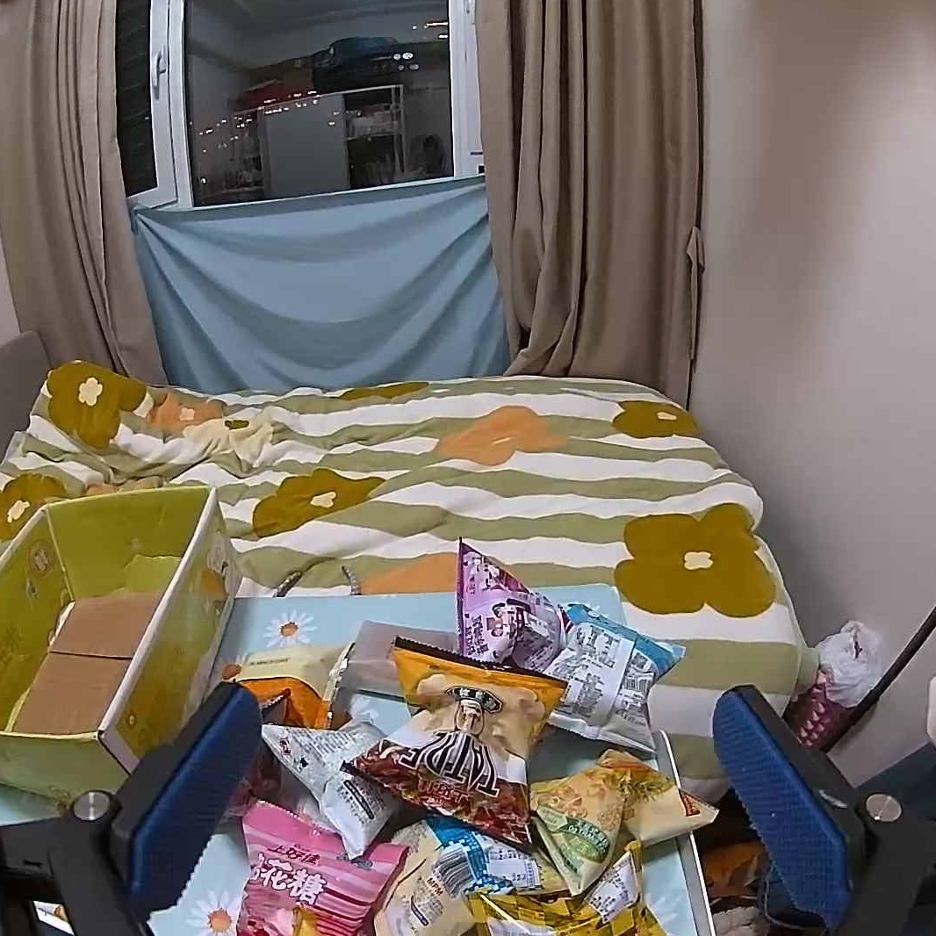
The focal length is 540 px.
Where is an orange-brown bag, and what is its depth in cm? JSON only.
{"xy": [474, 738], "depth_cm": 28.6}
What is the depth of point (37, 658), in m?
0.423
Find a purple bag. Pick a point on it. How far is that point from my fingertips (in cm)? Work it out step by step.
Where the fingertips would meet: at (488, 685), depth: about 12.9 cm
Purple bag: at (500, 615), depth: about 40.4 cm
Forward = object depth - fingertip depth = 40.4 - 12.9 = 27.5 cm
Right of the fingertips: about 1.2 cm
Down from the fingertips: about 2.3 cm
Distance = sqrt(forward^2 + right^2 + down^2) = sqrt(27.5^2 + 1.2^2 + 2.3^2) = 27.6 cm
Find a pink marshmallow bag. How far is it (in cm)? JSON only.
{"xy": [307, 896], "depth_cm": 24.0}
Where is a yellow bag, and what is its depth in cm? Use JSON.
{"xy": [562, 923], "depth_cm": 24.1}
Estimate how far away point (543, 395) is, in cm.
128.2
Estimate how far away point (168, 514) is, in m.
0.502
